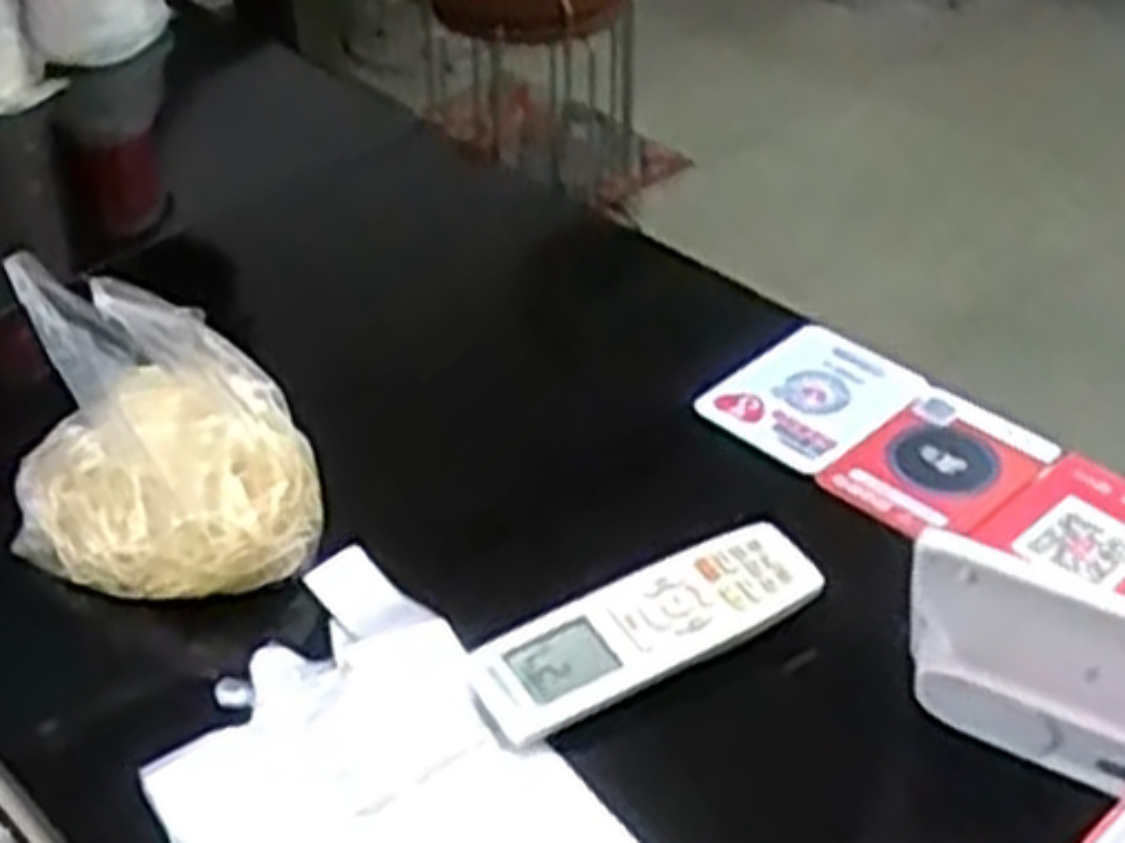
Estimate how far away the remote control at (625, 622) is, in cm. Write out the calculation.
Edges: (482, 710), (803, 552)
True size parallel to the image plane ~ 15.6 cm
Apparent size = sqrt((803 - 482)**2 + (710 - 552)**2) = 358 px
Focal length ~ 1610 px
Depth = focal length * true size / apparent size = 1610 * 15.6 / 358 = 70.2 cm
